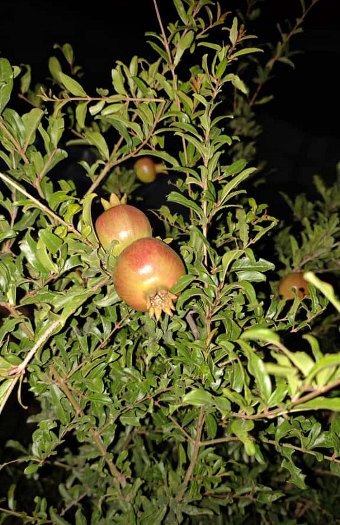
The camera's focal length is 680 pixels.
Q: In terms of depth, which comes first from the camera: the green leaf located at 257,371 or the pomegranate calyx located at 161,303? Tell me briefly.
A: The closer one is the green leaf.
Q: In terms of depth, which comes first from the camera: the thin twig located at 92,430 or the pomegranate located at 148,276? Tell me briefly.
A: The closer one is the pomegranate.
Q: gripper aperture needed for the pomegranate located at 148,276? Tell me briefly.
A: 7.1 centimeters, roughly.
